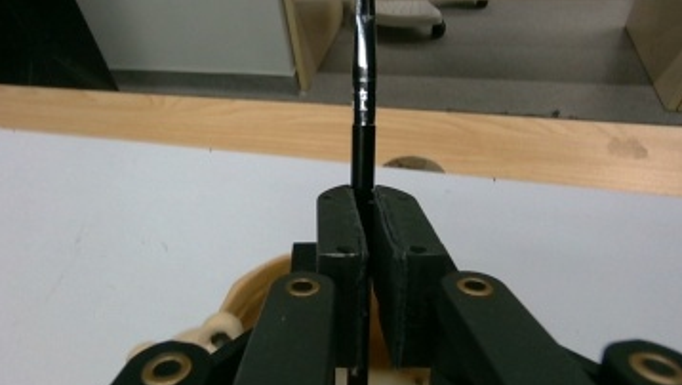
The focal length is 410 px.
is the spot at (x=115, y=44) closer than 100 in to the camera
yep
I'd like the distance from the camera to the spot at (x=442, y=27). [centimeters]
approximately 166.1 cm
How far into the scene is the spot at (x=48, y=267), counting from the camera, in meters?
approximately 0.242 m
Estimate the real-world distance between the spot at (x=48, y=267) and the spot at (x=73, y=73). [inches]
approximately 52.8 in
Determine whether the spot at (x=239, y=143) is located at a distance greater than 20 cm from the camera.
yep
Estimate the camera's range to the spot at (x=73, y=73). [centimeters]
approximately 130.6 cm
